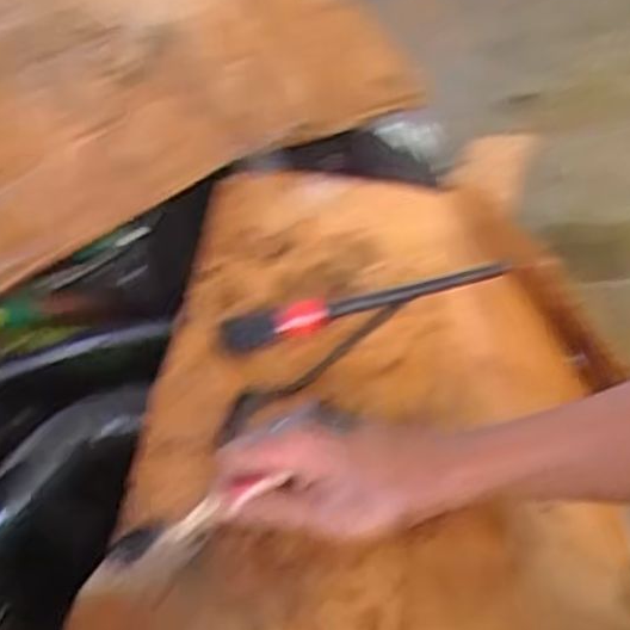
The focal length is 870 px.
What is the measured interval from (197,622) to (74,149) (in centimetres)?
41.2

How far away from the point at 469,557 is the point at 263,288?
0.884 ft

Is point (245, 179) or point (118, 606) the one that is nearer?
point (118, 606)

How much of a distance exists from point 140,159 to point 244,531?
333 mm

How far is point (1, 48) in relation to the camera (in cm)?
80.2

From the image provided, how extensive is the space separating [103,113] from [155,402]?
26.4 cm

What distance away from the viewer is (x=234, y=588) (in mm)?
536

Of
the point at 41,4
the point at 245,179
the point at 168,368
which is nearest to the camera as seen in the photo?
the point at 168,368

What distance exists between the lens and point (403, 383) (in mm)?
630

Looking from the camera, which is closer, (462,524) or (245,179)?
(462,524)

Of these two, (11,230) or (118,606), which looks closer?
(118,606)

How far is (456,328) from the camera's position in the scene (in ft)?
2.193

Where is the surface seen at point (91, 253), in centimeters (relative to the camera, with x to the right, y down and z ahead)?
(-18.1, -5.0, 71.6)

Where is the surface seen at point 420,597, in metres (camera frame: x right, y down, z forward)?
(0.063, 0.169, 0.524)

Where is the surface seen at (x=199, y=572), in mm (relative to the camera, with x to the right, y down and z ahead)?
(-70, 157, 541)

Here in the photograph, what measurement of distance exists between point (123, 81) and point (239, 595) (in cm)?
45.4

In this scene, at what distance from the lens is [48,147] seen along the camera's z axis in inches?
29.55

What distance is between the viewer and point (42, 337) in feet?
2.319

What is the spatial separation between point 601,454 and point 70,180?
469 millimetres

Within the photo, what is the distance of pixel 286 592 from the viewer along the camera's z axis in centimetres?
53.4

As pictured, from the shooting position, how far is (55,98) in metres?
0.756

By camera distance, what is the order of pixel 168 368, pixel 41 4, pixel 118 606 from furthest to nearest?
pixel 41 4 → pixel 168 368 → pixel 118 606

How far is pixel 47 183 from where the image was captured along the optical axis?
73.4 centimetres
